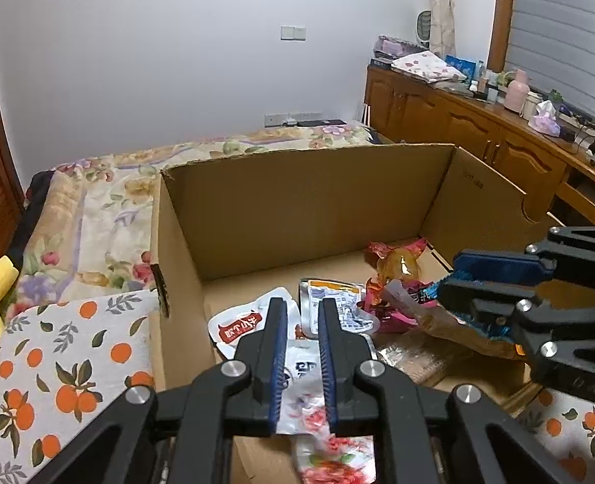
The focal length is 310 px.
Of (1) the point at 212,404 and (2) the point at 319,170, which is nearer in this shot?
(1) the point at 212,404

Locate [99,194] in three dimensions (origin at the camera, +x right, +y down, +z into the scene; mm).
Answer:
(-650, -148, 869)

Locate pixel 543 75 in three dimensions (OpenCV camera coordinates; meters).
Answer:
(1.376, -0.906, 1.151)

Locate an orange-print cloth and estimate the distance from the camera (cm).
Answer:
[66, 372], 20.0 cm

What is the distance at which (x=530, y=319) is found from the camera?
0.327 feet

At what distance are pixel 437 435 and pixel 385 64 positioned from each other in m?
2.169

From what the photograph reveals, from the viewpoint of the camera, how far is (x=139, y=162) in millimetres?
1067

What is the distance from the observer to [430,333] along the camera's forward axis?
0.228m

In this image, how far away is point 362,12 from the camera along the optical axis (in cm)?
168.2

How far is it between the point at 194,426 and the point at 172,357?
0.238 ft

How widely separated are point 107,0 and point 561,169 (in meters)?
2.380

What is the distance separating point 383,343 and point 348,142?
3.849 feet

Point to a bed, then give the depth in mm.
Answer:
(112, 194), 893 mm

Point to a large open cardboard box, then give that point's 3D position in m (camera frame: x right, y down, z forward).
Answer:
(306, 214), at (0.008, -0.026, 0.292)

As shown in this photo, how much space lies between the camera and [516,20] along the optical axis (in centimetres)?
114.8

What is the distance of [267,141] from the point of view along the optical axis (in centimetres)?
125.6

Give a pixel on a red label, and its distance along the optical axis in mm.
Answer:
(244, 323), 250 mm

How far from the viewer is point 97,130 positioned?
1.564m

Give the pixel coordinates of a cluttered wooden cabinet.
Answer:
(459, 122)

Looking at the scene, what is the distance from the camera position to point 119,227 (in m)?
0.772

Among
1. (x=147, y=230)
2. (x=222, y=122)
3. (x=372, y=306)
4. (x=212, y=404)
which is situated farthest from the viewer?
(x=222, y=122)
